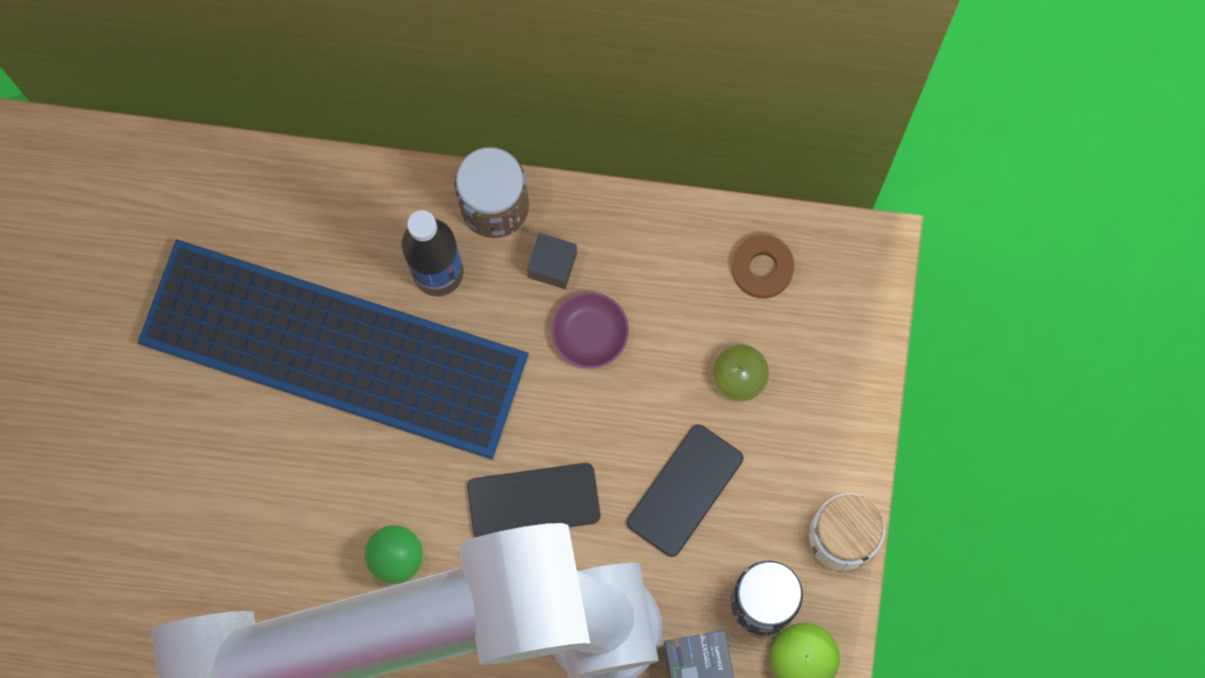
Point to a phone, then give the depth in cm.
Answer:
(684,490), 273.2 cm

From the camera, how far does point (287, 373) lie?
9.044 feet

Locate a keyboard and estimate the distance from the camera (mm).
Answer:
(333, 348), 2759 mm

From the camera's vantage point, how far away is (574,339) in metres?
2.77

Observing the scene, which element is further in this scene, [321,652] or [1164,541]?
[1164,541]

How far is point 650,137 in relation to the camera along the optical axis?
354.9 centimetres

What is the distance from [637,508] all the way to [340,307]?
41.6 cm

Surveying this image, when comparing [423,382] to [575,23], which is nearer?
[423,382]

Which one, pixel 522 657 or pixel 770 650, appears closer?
pixel 522 657

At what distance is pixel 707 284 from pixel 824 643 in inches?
17.42

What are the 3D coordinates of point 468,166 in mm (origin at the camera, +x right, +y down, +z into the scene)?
(-151, -194, 2691)

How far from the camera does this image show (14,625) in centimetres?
271.7

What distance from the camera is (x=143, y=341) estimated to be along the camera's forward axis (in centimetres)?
276.5

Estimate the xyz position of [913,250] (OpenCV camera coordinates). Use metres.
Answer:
(0.363, -0.103, 2.793)

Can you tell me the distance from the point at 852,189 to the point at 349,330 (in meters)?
1.16

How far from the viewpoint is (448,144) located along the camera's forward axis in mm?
3738

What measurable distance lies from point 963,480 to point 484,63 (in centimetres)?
101.8

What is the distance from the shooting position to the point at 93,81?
11.990 ft

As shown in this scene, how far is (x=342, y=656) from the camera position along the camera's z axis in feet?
7.06
